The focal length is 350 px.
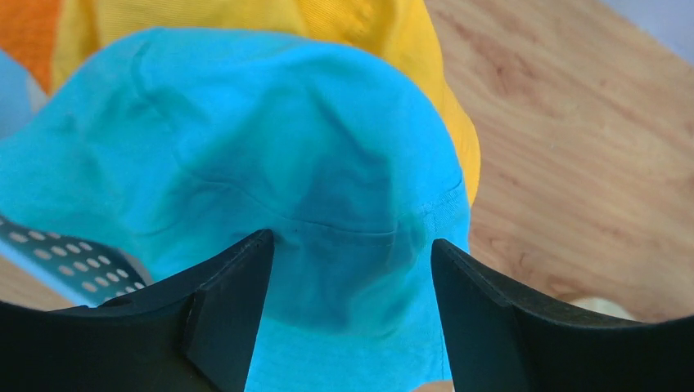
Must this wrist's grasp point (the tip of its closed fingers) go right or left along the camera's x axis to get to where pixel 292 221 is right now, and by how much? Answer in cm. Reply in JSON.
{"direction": "left", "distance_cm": 2.5}

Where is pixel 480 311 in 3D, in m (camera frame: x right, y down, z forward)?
(0.033, 0.029, 0.092)

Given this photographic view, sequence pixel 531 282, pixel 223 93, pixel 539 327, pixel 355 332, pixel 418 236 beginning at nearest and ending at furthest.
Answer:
pixel 539 327, pixel 223 93, pixel 418 236, pixel 355 332, pixel 531 282

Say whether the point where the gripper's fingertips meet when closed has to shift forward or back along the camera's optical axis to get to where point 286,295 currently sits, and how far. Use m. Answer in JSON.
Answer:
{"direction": "forward", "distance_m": 0.021}

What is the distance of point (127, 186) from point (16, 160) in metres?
0.059

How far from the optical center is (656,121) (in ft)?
1.414

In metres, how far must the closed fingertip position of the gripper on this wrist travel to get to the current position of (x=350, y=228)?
0.006

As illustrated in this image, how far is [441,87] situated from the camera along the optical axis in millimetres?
166

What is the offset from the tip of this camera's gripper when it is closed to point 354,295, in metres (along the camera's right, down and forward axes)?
(0.001, 0.026, 0.016)

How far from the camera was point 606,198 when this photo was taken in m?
0.399

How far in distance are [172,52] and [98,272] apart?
164mm

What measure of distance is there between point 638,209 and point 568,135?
0.128 metres

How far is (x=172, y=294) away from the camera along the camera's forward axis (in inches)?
3.15

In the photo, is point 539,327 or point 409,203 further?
point 409,203

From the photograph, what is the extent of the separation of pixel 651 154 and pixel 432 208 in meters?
0.430

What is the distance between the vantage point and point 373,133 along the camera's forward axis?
138mm

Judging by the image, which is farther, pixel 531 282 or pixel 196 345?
pixel 531 282

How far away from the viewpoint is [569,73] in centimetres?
40.0

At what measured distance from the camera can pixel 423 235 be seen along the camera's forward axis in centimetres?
15.2

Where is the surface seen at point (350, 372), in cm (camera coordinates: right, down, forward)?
(-0.1, 9.6, 19.4)

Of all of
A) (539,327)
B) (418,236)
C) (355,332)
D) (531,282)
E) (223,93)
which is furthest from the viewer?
(531,282)

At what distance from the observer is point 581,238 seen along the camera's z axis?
15.11 inches

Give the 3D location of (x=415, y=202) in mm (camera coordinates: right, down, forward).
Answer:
(26, 1, 147)

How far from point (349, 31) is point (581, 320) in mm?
144

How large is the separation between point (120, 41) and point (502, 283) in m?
0.160

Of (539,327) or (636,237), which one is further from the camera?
(636,237)

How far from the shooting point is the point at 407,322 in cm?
18.0
